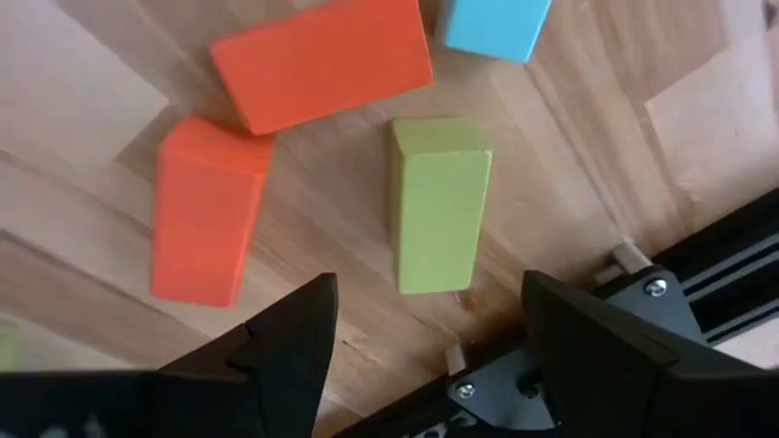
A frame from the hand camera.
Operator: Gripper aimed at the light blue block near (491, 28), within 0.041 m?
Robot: no
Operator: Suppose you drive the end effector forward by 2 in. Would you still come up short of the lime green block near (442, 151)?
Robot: no
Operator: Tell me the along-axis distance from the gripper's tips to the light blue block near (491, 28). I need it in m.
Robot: 0.034
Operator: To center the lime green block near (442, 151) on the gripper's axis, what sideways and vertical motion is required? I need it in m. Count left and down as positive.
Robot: (-0.003, -0.032)
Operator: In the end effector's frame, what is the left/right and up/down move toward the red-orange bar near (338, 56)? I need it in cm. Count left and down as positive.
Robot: (2.8, -6.0)
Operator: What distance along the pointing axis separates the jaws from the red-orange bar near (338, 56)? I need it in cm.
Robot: 2.9
